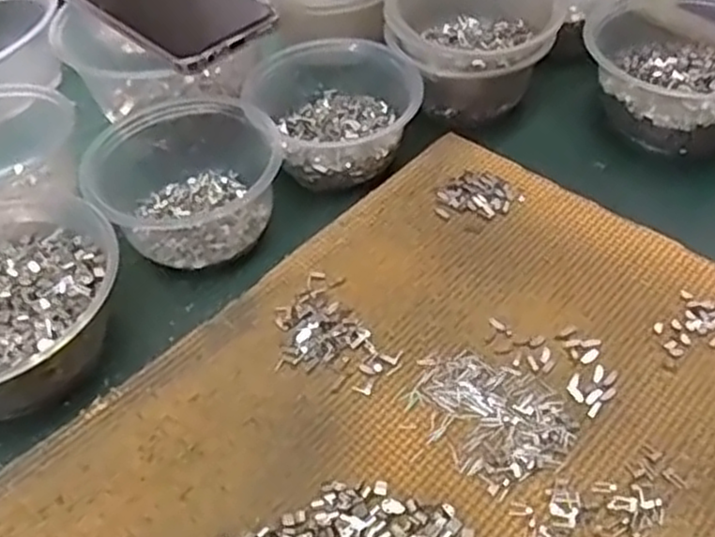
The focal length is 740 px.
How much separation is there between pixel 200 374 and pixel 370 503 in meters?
0.12

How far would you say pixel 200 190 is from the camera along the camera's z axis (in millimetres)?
475

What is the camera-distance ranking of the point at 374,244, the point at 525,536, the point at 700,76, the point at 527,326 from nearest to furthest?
the point at 525,536
the point at 527,326
the point at 374,244
the point at 700,76

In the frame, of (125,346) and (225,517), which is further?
(125,346)

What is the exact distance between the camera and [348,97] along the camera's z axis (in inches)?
20.54

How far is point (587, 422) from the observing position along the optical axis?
0.35m

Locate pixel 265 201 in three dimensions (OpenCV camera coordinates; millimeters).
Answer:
(-58, -42, 463)

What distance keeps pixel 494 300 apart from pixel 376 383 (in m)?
0.08

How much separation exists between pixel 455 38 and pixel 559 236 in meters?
0.18

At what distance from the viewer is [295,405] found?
373 millimetres

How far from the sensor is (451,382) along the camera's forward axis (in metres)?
0.37

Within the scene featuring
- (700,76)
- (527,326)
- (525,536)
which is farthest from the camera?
(700,76)

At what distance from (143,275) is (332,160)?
0.446ft

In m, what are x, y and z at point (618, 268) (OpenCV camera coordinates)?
(0.147, 0.000, 0.418)

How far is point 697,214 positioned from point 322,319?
328 mm

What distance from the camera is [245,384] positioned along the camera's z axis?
38.4cm

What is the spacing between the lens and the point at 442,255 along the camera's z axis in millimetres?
435

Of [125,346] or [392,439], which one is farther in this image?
[125,346]

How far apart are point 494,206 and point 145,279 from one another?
0.22 m

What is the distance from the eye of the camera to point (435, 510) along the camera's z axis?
1.077 feet

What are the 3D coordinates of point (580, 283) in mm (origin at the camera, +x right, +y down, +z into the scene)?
(124, 9, 413)

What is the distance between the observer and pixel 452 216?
0.45 metres

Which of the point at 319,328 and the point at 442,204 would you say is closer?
the point at 319,328
